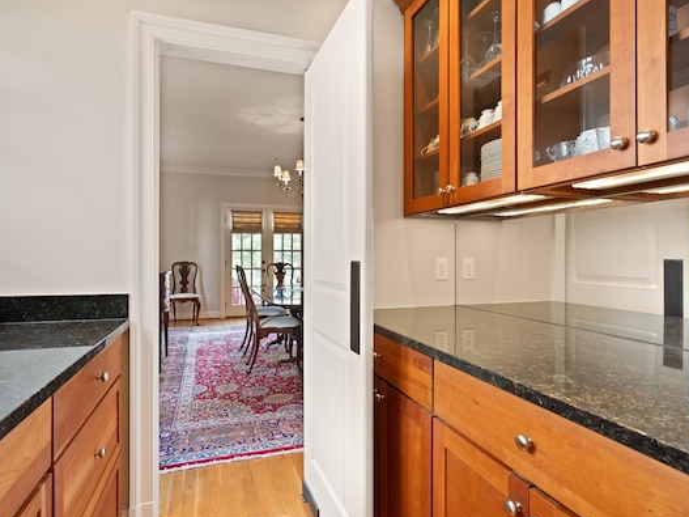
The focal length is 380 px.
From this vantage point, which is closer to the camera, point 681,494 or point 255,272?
point 681,494

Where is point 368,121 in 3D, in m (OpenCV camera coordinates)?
(0.07, -0.42, 1.16)

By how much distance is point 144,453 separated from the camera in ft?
5.07

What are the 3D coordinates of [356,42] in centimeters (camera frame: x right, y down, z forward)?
(4, -71, 124)

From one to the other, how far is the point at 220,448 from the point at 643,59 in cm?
249

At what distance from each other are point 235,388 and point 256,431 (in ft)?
2.59

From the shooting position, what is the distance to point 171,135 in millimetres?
4572

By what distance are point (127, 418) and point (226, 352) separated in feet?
9.04

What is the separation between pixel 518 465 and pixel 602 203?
96 cm

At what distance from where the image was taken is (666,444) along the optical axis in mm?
536

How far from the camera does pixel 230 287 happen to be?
21.5ft

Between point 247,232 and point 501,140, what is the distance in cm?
587

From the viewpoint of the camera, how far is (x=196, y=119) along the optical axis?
4069mm

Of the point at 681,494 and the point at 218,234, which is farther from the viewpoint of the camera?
the point at 218,234

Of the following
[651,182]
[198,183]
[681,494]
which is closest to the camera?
[681,494]

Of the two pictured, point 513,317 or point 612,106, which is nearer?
point 612,106

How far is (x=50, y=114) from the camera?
4.67 ft

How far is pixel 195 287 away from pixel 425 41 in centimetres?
566

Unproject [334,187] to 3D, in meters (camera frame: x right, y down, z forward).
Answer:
(-0.04, -0.28, 1.48)

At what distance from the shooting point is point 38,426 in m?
0.72

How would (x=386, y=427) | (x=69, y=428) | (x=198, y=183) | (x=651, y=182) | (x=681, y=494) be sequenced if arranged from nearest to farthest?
(x=681, y=494) → (x=69, y=428) → (x=651, y=182) → (x=386, y=427) → (x=198, y=183)

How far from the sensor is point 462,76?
57.9 inches

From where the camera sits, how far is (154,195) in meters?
1.53
